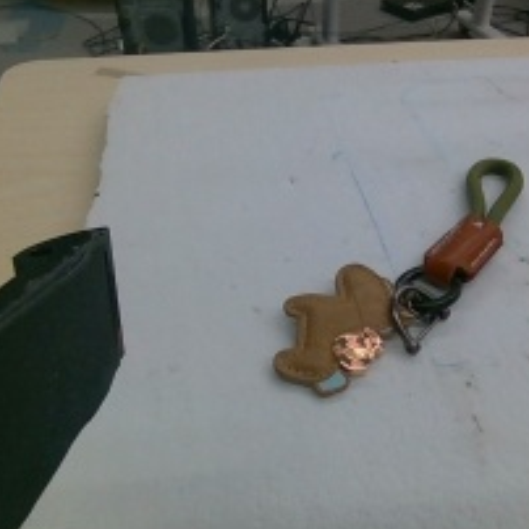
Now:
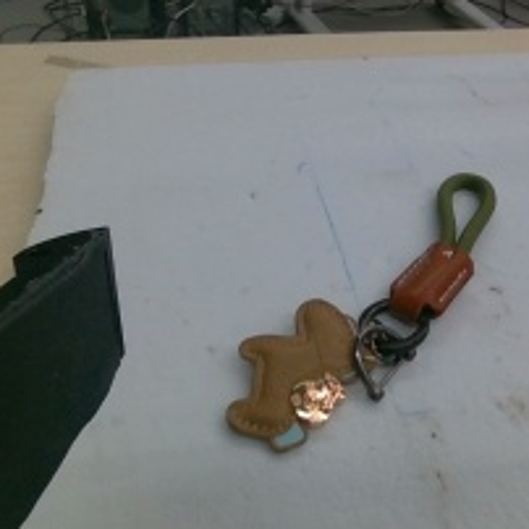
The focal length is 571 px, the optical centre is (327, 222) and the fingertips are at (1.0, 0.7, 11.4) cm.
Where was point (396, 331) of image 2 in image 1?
[430, 292]
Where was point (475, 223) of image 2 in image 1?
[503, 201]
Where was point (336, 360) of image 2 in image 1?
[375, 317]
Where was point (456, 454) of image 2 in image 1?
[491, 400]
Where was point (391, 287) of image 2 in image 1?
[425, 255]
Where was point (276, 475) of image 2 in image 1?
[320, 415]
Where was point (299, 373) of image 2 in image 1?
[341, 327]
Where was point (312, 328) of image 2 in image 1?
[351, 289]
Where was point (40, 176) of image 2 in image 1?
[96, 167]
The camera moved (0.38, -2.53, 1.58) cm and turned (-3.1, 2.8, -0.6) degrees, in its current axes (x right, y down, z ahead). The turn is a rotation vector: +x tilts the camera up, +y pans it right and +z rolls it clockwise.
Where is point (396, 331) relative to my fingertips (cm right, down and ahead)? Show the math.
In image 1: (430, 292)
Lens distortion: small
Without the rotation = (430, 292) rotated by (3.1, -2.8, 0.6) degrees = (400, 261)
Disparity in y = 261 - 331 = -70 px
Pixels from centre = 261 - 222 = 39 px
Depth = (focal length * move down - pixels from centre * move ahead) / disparity = (571 * (-2.53) - 39 * 1.58) / (-70) = (-1444.63 - 61.62) / (-70) = -1506.25 / (-70) = 21.5 cm
Right of the camera = (x - centre x) * depth / focal length = (396 - 327) * 21.5 / 571 = 2.6 cm
Down from the camera = (y - centre y) * depth / focal length = (331 - 222) * 21.5 / 571 = 4.1 cm
Offset = (right, down, depth) - fingertips = (2.6, 4.1, 21.5) - (1.0, 0.7, 11.4) = (1.6, 3.4, 10.1) cm
Would closing now pinch that exact spot? no
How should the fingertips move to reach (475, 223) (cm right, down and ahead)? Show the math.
In image 1: (503, 201)
Lens distortion: small
Without the rotation = (503, 201) rotated by (3.1, -2.8, 0.6) degrees = (474, 172)
Disparity in y = 172 - 223 = -51 px
Pixels from centre = 172 - 222 = -50 px
Depth = (focal length * move down - pixels from centre * move ahead) / disparity = (571 * (-2.53) - (-50) * 1.58) / (-51) = (-1444.63 - (-79)) / (-51) = -1365.63 / (-51) = 26.8 cm
Right of the camera = (x - centre x) * depth / focal length = (475 - 327) * 26.8 / 571 = 6.9 cm
Down from the camera = (y - centre y) * depth / focal length = (223 - 222) * 26.8 / 571 = 0.0 cm
Offset = (right, down, depth) - fingertips = (6.9, 0.0, 26.8) - (1.0, 0.7, 11.4) = (5.9, -0.7, 15.4) cm
Would closing now pinch that exact spot? no
